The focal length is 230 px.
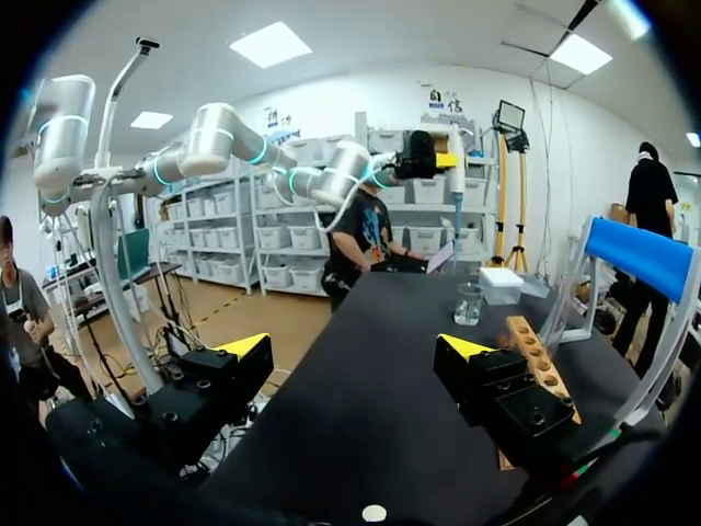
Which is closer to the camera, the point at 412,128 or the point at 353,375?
the point at 353,375

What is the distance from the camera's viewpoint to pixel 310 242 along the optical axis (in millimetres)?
2133

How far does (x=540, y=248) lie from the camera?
2.00 m

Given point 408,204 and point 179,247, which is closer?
point 408,204

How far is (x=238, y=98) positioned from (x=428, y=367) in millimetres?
3654

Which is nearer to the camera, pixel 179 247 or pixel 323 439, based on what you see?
pixel 323 439

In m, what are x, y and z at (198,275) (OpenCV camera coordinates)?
(-2.257, 0.283, 2.790)

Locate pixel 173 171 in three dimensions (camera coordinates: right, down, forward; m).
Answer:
(-0.490, -0.228, 0.451)

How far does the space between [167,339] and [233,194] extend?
195.4cm

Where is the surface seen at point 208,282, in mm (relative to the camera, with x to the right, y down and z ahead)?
(-2112, 377, 2851)

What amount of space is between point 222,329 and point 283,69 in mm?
2825

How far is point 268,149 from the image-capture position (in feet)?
2.10

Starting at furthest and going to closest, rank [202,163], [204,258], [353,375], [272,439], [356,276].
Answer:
[204,258] → [356,276] → [202,163] → [353,375] → [272,439]

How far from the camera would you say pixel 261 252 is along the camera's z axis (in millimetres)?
2338

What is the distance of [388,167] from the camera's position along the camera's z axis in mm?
520

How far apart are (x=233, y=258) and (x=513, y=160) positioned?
3.48 meters

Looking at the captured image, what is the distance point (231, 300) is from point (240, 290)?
276mm

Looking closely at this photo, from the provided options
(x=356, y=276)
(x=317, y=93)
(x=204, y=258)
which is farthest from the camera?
(x=204, y=258)

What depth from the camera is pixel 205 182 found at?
2322 millimetres

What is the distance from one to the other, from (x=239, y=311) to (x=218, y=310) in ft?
0.89

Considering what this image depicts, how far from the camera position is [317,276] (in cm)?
221.8

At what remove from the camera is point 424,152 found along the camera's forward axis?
454mm

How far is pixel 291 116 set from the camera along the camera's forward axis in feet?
7.87
